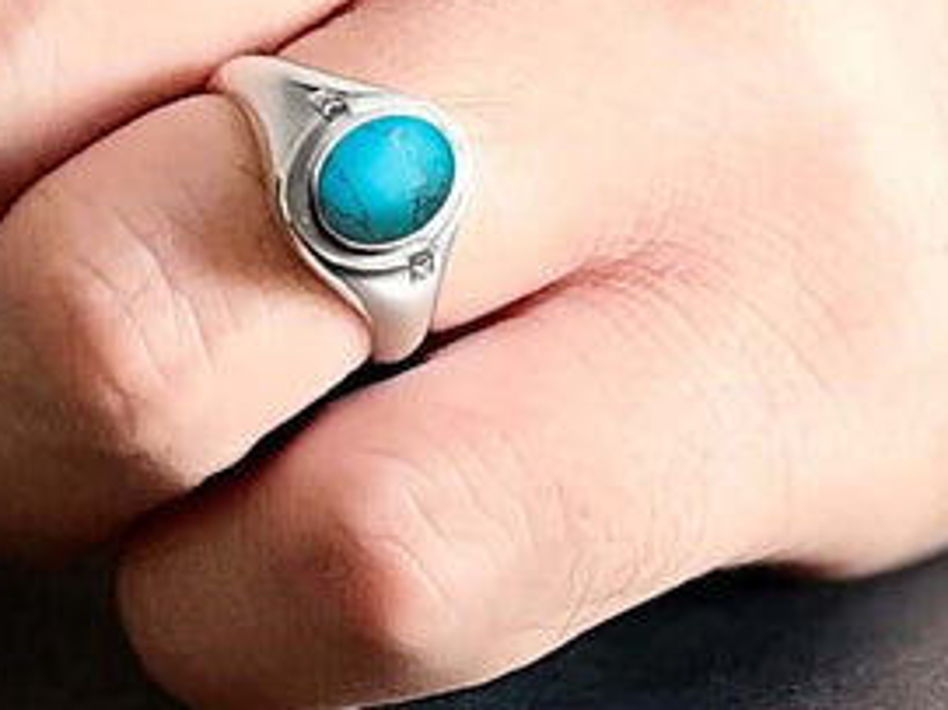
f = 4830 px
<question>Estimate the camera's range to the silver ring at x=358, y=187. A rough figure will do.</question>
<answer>33 cm</answer>
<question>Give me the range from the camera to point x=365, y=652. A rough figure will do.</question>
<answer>33 cm</answer>
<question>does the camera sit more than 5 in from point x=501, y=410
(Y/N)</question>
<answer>Y</answer>
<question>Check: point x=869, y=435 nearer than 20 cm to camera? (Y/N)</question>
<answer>N</answer>
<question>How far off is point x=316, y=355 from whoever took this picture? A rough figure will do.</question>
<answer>33 cm</answer>
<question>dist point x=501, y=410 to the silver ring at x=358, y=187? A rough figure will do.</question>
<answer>2 cm</answer>
